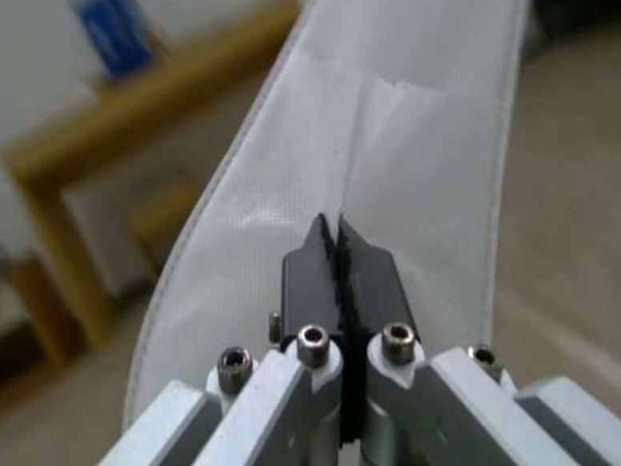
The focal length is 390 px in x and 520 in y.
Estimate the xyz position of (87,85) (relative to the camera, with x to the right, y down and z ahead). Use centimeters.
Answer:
(-113.5, -56.3, 193.9)

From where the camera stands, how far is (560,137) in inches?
58.45

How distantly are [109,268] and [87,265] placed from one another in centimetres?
26.0

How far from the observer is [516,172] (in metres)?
1.430

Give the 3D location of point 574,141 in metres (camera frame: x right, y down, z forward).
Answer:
(0.935, -0.243, 1.417)

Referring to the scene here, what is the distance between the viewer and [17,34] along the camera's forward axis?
73.07 inches

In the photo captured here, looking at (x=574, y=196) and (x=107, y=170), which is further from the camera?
(x=107, y=170)

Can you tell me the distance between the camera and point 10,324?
5.351ft

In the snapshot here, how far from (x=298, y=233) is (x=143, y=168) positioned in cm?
222.5

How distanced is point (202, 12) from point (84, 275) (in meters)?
1.177

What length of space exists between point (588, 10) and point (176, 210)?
8.069 feet

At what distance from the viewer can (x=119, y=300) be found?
2.187 m

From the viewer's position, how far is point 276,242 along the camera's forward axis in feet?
0.462

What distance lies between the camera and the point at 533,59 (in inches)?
96.33

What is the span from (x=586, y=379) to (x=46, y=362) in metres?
2.054

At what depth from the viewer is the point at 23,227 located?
197.4 cm

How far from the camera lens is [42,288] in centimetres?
179.7

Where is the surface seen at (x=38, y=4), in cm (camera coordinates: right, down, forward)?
(-133.1, -84.1, 186.2)

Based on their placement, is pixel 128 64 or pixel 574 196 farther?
pixel 128 64

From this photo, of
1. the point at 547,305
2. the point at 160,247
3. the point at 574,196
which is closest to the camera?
the point at 547,305

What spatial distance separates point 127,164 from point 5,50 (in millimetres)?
673

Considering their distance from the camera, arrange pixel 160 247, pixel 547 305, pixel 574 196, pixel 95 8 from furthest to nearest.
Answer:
pixel 160 247
pixel 95 8
pixel 574 196
pixel 547 305

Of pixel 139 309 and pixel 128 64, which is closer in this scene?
pixel 128 64
